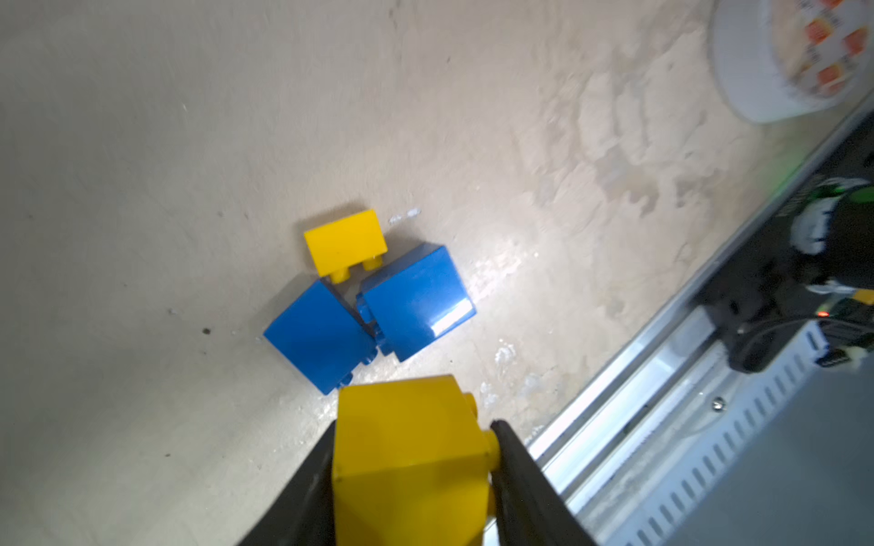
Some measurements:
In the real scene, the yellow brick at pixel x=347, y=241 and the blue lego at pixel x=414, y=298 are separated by 37 millimetres, point to point.
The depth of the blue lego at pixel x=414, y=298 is 124 millimetres.
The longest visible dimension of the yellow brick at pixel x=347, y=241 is 31 millimetres.
